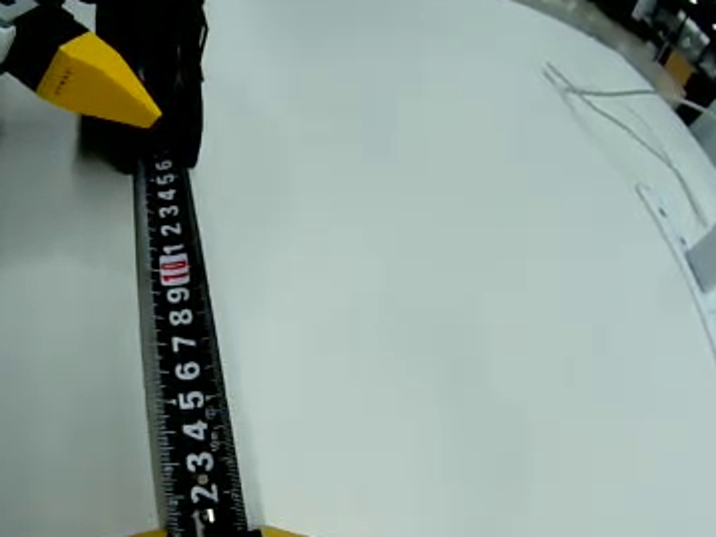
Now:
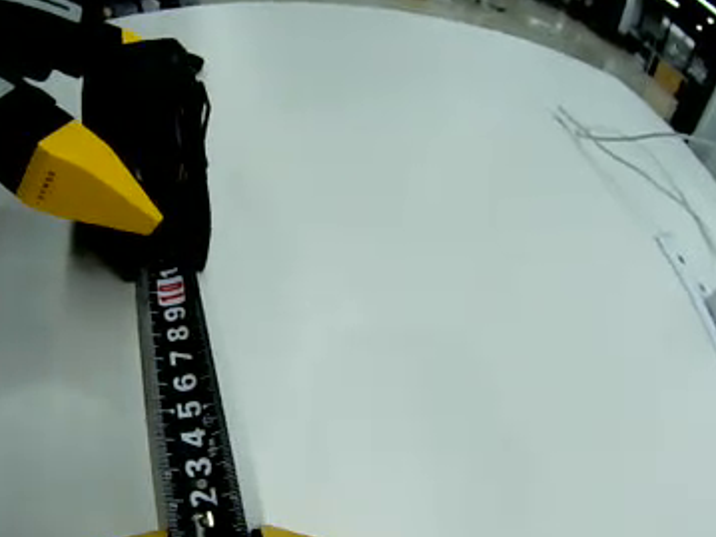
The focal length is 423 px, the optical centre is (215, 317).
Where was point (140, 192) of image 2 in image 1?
[142, 90]
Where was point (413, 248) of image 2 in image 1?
[393, 164]
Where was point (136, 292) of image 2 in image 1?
[134, 187]
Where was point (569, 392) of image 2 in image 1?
[542, 307]
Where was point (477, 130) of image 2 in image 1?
[464, 76]
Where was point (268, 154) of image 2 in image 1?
[262, 79]
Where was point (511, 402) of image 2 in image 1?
[483, 305]
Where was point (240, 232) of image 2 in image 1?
[233, 141]
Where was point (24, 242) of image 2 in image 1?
[33, 148]
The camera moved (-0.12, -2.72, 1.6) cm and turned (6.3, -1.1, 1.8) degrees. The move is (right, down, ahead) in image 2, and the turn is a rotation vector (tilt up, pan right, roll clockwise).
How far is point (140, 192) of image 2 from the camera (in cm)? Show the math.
Match in image 1: (142, 90)
Lens distortion: too large to triangulate
Depth ≈ 14.6 cm
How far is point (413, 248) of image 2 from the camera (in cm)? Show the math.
Match in image 1: (393, 164)
Lens distortion: too large to triangulate
Depth ≈ 18.5 cm
